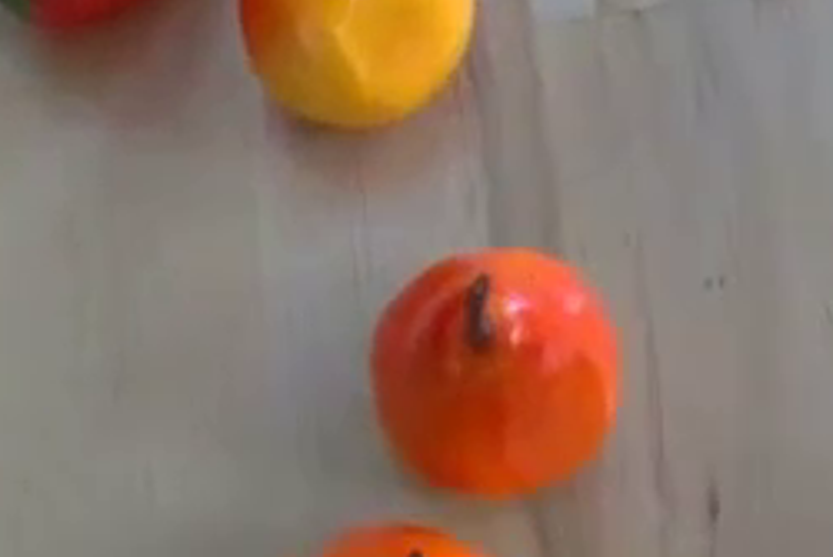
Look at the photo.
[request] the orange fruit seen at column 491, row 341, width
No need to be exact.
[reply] 3 cm.
